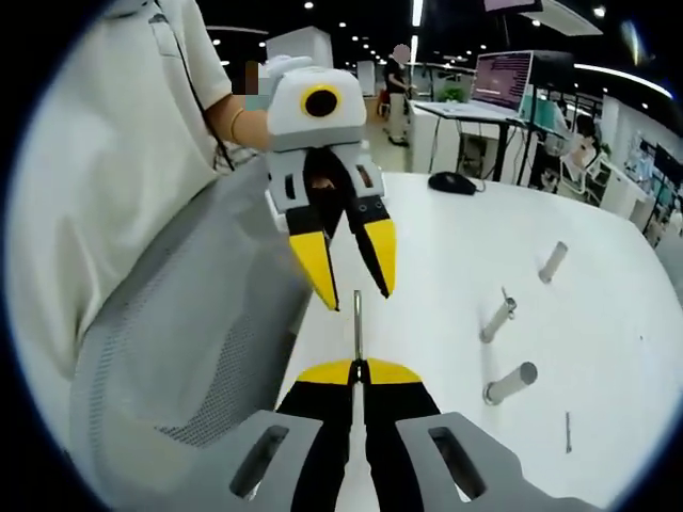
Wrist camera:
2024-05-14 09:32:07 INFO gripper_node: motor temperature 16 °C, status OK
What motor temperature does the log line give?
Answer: 16 °C
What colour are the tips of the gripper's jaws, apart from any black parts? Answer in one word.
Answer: Yellow
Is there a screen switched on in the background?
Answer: Yes, one is on.
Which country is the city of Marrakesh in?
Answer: Marrakesh is in Morocco.
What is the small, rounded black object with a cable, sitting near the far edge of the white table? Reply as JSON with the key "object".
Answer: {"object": "computer mouse"}
distance from the bare pin @ (509, 384) to point (222, 287) (centimeters)? Roughly is fine. Number only.
Answer: 29
